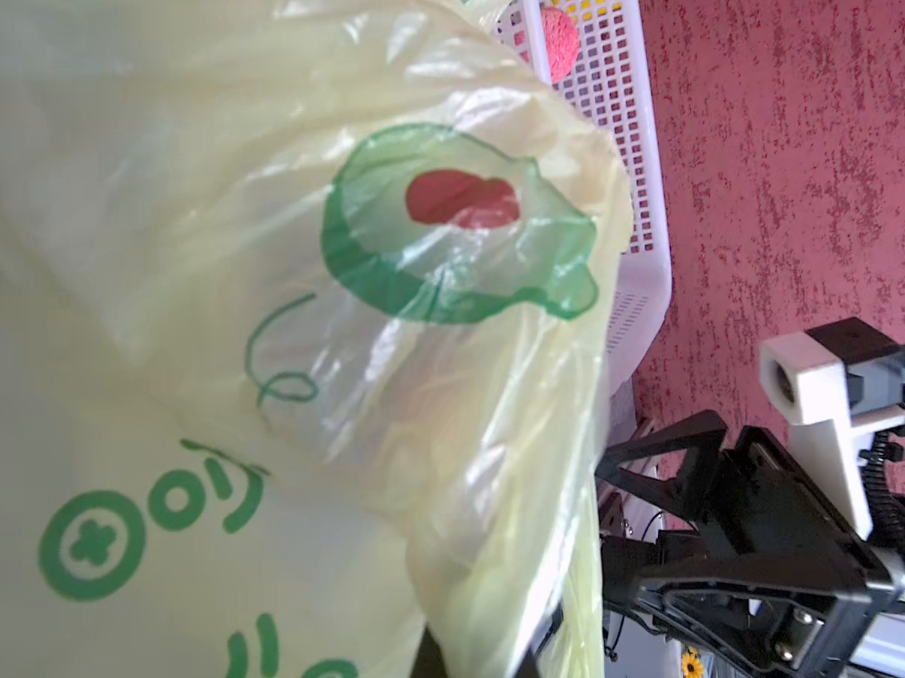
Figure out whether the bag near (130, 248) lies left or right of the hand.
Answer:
Left.
